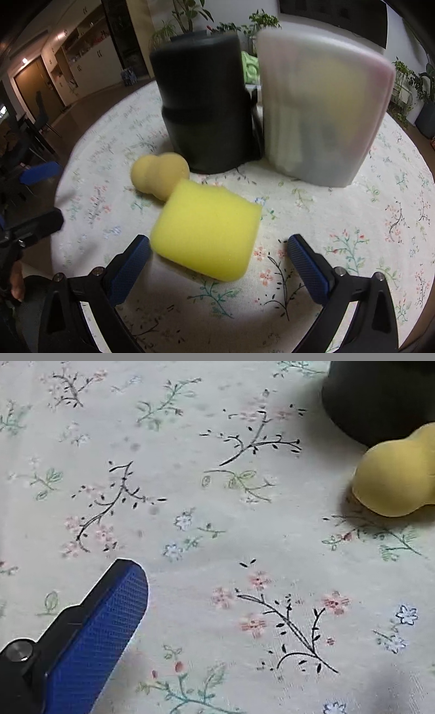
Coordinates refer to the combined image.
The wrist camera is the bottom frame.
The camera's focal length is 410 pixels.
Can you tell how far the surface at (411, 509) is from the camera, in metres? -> 0.165 metres.
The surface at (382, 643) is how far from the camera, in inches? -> 6.1 inches.
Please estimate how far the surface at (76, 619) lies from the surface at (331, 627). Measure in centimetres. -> 10.5 centimetres.
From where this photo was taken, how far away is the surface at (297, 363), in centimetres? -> 24.2 centimetres.
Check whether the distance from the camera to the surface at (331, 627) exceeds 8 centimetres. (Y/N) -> Y.
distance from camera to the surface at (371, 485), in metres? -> 0.164 metres.
